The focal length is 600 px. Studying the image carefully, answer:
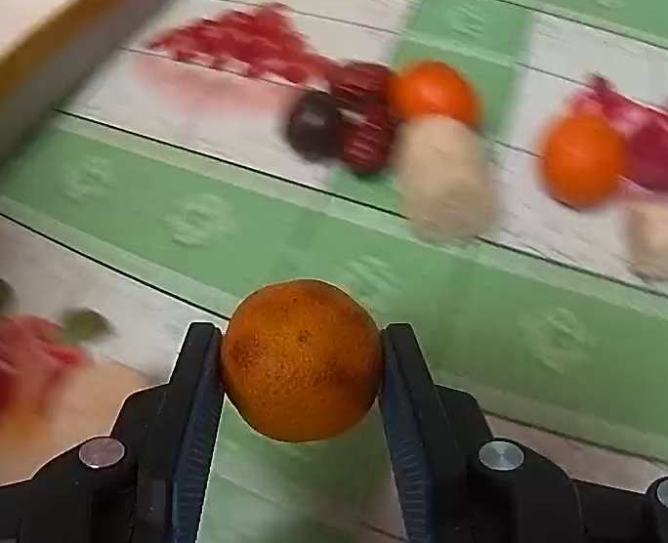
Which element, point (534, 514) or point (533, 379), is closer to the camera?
point (534, 514)

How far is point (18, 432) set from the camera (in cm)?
18.2

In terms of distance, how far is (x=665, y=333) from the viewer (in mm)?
187

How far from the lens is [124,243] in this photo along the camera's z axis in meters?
0.218

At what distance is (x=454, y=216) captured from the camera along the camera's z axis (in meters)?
0.198

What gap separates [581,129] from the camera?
0.198 metres

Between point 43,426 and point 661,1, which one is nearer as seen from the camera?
point 43,426

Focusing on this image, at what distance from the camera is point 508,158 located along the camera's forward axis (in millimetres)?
227

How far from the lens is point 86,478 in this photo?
2.81 inches

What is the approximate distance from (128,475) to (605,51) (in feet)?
0.897

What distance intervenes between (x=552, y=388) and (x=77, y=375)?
0.157 m

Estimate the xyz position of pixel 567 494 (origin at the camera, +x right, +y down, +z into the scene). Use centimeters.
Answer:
(3.0, 2.9, 7.0)

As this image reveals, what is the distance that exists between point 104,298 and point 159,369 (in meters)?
0.036

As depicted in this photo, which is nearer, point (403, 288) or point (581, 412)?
point (581, 412)

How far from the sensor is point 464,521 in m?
0.072

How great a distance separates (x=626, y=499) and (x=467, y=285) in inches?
5.23

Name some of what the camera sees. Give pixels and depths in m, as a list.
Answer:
- orange (303, 359): 0.108 m

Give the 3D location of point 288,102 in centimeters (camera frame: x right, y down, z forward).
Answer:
(-1.7, -6.6, 22.7)
